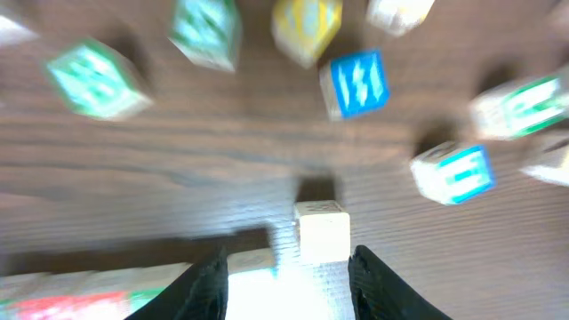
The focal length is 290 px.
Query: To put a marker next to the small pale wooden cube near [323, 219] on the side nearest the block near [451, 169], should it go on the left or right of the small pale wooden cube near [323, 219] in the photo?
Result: right
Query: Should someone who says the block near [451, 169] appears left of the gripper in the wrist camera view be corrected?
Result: yes
